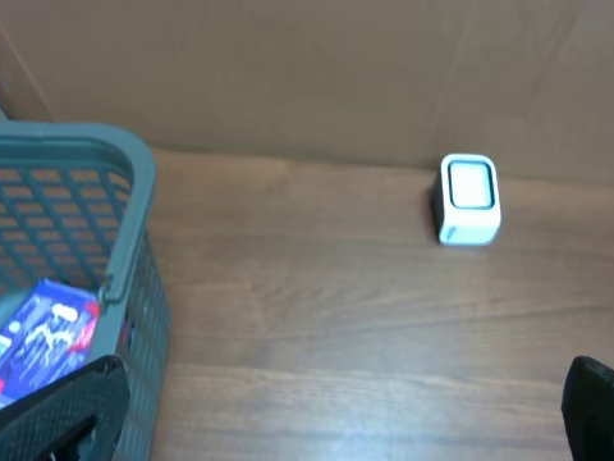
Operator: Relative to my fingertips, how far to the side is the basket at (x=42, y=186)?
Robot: 28.4 centimeters to the left
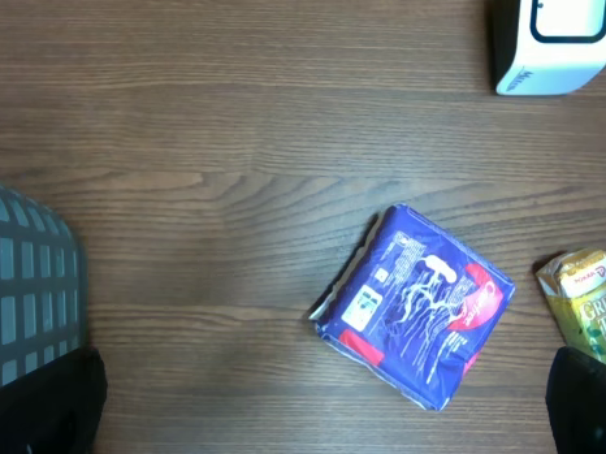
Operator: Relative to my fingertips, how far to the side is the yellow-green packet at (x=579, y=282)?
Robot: 22.8 centimeters to the right
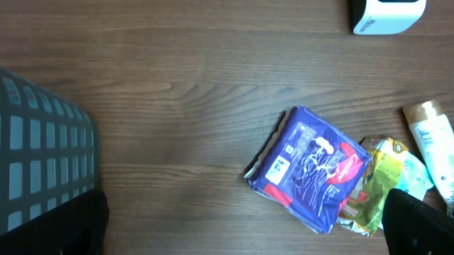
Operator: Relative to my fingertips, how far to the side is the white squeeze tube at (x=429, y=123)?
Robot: 27.1 centimeters to the right
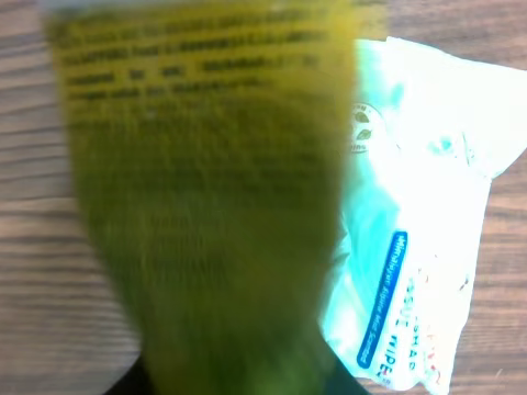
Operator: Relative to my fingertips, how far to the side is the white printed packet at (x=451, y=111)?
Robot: 8.1 centimeters to the right
